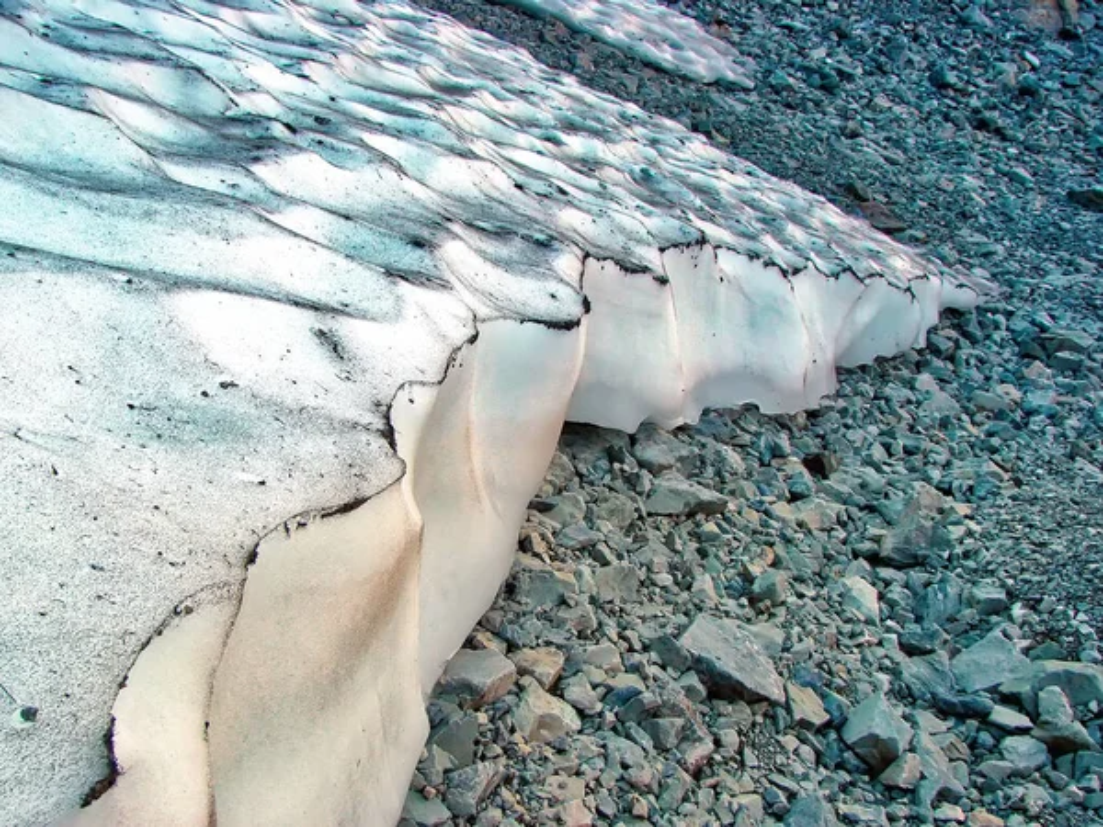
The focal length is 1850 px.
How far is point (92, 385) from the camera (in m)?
4.010
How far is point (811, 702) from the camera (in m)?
4.969
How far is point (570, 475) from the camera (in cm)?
564.8
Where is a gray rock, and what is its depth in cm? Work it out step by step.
Location: (730, 660)
Endpoints: (690, 627), (782, 702)
Span in pixels = sqrt((782 - 690)^2 + (702 - 627)^2) = 119 px
True span: about 32.0 cm
Distance from the camera = focal length * true span / span in pixels = 1850 * 32.0 / 119 = 497.5 cm
